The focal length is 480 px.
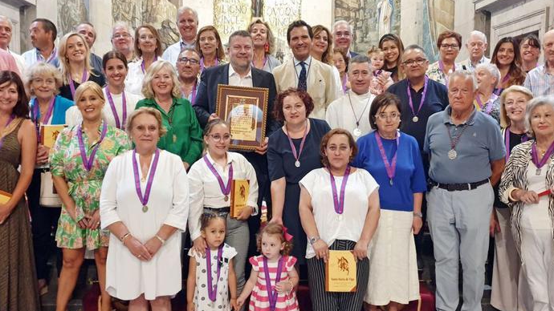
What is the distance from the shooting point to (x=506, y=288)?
5052 mm

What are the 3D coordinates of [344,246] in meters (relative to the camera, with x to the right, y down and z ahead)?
(0.60, 0.82, 4.40)

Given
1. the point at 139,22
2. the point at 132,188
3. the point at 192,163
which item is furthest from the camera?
the point at 139,22

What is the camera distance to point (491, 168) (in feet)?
16.1

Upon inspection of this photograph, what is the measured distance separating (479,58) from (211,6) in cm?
1617

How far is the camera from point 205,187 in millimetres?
4510

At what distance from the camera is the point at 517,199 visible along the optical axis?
4542 millimetres

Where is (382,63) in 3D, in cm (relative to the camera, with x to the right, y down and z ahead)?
(148, -129, 681)

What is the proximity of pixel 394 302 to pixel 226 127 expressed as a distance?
2.34 meters

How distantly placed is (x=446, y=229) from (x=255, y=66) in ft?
10.2

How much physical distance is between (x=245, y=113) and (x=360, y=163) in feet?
4.20

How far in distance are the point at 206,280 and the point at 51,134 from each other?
210 cm

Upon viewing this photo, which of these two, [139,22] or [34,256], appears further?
[139,22]

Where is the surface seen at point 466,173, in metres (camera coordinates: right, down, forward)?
(1.79, 0.17, 4.61)

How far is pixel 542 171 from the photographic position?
4459 mm

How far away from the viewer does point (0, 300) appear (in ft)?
14.7

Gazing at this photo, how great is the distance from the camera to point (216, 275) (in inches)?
171

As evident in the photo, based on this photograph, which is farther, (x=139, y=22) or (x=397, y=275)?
(x=139, y=22)

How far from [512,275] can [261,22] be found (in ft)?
13.5

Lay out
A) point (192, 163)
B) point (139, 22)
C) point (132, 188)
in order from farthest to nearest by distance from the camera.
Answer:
point (139, 22) → point (192, 163) → point (132, 188)

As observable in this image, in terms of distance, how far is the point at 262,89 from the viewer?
198 inches

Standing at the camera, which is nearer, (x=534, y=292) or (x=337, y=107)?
(x=534, y=292)

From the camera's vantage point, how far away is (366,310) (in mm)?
4848
